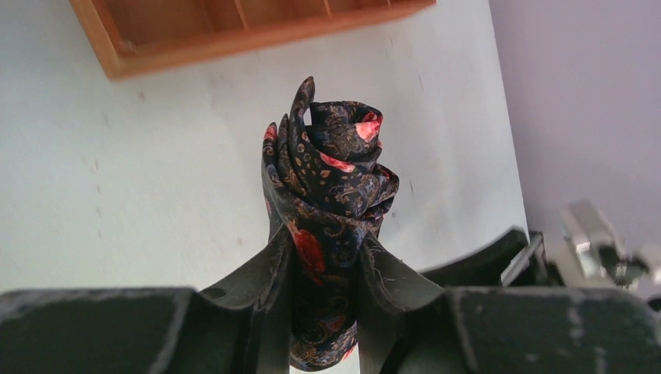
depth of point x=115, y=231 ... 23 cm
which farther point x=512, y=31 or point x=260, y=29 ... point x=512, y=31
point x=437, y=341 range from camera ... 4 cm
